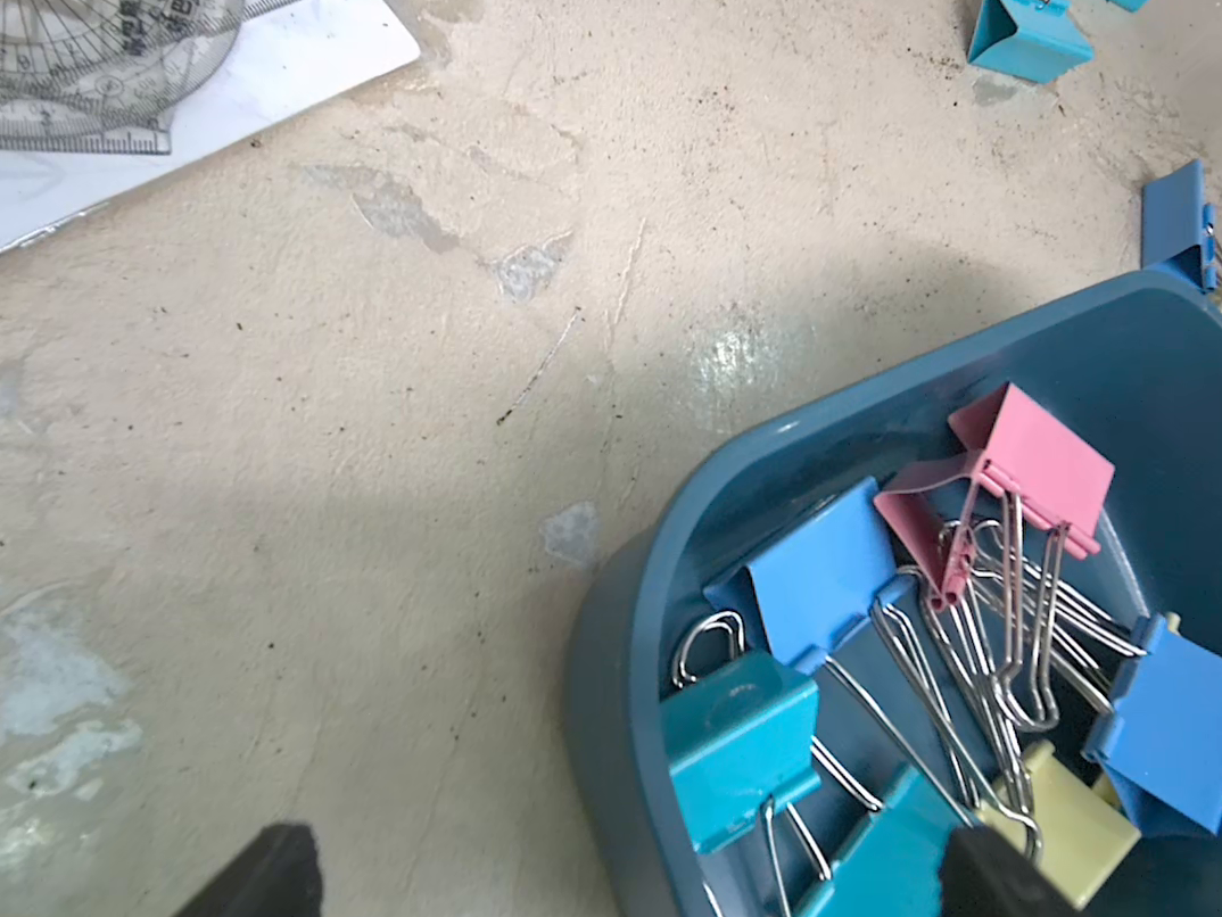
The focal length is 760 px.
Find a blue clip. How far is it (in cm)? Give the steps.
Pixel: (1170, 741)
Opposite edges: (1134, 823), (1212, 653)
Size in pixels = √((1212 − 1134)² + (823 − 653)²) = 187 px
Actual size ≈ 5.1 cm
Depth = focal length × actual size ÷ size in pixels = 760 × 5.1 ÷ 187 = 20.7 cm
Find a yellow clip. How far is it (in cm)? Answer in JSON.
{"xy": [1087, 831], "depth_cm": 21.1}
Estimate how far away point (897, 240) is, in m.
0.267
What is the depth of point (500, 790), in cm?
16.4
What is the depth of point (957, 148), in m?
0.297
